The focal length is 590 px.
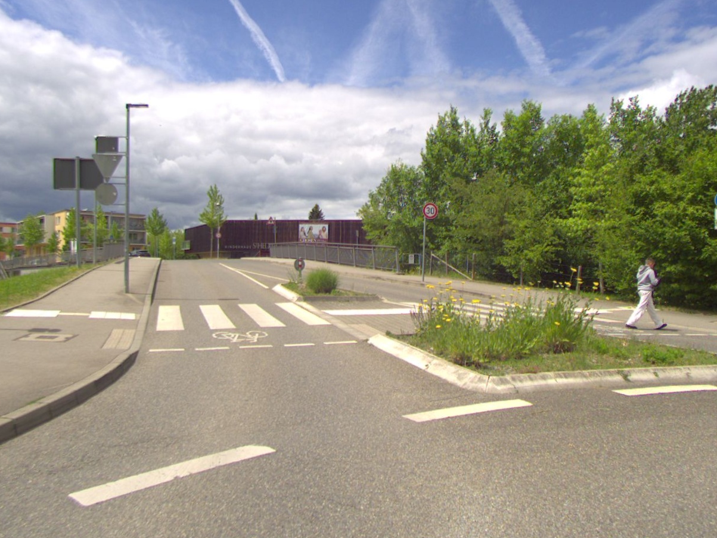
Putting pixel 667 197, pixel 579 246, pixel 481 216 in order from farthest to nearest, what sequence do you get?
pixel 579 246, pixel 481 216, pixel 667 197

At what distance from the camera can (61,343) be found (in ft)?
28.9

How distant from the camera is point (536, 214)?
995 inches

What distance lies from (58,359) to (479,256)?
19363mm

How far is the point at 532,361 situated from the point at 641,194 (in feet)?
41.0

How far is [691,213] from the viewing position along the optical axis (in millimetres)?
16153

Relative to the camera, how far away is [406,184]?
107 ft

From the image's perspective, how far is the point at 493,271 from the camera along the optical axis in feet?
81.2

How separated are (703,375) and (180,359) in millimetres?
6868

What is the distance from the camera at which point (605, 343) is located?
899 centimetres

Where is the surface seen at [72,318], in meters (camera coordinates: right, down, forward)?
(-5.59, 0.92, 11.31)

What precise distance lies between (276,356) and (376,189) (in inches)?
1099

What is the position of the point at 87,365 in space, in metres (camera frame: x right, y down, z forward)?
(-3.21, 1.10, 6.86)

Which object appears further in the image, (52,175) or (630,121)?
(630,121)

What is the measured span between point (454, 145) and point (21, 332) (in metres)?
27.0

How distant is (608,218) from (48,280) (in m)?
19.2

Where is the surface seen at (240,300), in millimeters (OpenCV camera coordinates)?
(-3158, 821, 15638)

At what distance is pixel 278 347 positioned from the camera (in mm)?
9189

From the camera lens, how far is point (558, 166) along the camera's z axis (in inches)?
1203

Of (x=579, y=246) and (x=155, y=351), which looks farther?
(x=579, y=246)

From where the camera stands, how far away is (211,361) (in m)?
8.02

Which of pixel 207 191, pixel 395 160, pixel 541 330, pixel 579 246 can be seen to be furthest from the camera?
pixel 207 191

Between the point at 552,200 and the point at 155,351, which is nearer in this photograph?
the point at 155,351
